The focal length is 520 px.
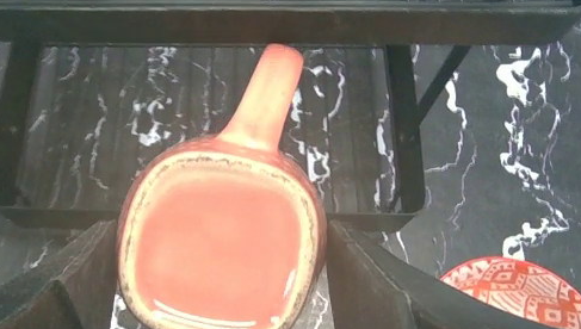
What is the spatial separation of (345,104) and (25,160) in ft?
0.85

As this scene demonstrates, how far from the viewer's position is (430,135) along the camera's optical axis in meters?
0.43

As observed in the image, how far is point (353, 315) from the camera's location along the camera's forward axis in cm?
10.9

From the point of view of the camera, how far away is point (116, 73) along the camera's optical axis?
0.42m

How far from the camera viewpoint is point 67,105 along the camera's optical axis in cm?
40.6

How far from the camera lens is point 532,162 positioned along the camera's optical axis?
42.5 cm

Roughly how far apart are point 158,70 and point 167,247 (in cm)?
33.8

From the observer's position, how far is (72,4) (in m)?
0.15

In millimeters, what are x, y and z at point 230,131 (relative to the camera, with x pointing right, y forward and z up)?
(-15, 130, 8)

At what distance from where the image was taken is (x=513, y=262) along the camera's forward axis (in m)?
0.33

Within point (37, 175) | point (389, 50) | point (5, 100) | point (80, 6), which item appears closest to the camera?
point (80, 6)

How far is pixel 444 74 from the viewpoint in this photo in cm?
29.2

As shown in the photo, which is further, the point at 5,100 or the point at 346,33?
the point at 5,100

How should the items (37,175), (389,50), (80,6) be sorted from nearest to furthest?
1. (80,6)
2. (37,175)
3. (389,50)

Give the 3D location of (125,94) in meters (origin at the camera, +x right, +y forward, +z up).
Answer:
(-0.136, 0.415, 0.058)

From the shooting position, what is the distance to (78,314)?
0.300 ft

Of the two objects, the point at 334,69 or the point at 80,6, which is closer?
the point at 80,6

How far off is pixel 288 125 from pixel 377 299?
0.33 m

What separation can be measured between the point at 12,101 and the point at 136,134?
9.5cm

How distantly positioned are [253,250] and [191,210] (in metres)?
0.02

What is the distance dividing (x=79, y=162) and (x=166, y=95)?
0.09m

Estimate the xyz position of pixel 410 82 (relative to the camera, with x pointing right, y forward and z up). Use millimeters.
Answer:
(82, 368, 56)

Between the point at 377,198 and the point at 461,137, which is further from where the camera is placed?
the point at 461,137
